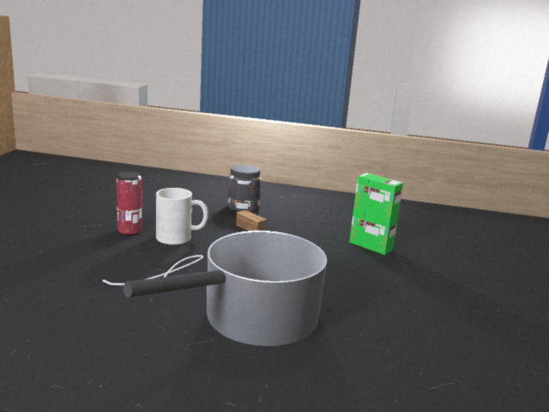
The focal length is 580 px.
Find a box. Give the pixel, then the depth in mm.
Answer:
(376, 213), 1268 mm

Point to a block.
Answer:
[250, 221]

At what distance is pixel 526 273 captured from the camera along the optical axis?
4.072ft

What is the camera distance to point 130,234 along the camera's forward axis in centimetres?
127.6

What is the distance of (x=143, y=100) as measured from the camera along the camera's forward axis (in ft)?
9.149

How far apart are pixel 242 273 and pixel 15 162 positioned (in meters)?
0.996

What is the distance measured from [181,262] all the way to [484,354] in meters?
0.595

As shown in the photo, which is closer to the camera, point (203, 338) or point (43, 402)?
point (43, 402)

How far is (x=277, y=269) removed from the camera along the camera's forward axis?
42.40 inches

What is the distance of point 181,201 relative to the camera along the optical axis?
122.4 cm

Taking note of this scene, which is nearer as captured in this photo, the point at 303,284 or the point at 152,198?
the point at 303,284

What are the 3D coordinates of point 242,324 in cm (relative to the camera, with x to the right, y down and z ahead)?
(-5.1, 18.7, 90.7)

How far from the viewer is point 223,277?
0.891m

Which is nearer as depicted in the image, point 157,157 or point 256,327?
point 256,327

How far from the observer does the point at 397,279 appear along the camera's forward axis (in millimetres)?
1170

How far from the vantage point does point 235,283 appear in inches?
34.91

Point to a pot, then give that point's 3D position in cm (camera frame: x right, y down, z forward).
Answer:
[255, 299], at (-3.0, 14.4, 88.5)

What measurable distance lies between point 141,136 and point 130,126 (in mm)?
45

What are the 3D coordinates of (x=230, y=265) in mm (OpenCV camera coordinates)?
(-81, 109, 1050)

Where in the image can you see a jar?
[244,188]

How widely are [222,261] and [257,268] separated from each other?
8.0cm
